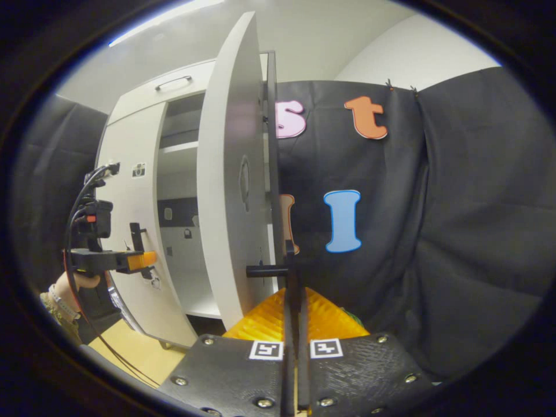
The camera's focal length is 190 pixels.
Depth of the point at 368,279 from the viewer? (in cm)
around 66.2 cm
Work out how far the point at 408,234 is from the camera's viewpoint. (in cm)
around 59.1 cm
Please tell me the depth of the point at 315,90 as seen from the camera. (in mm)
around 646 mm
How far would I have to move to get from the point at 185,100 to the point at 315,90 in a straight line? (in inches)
around 22.9 in
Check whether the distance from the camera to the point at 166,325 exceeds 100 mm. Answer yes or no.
yes
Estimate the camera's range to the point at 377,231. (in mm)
around 626 mm
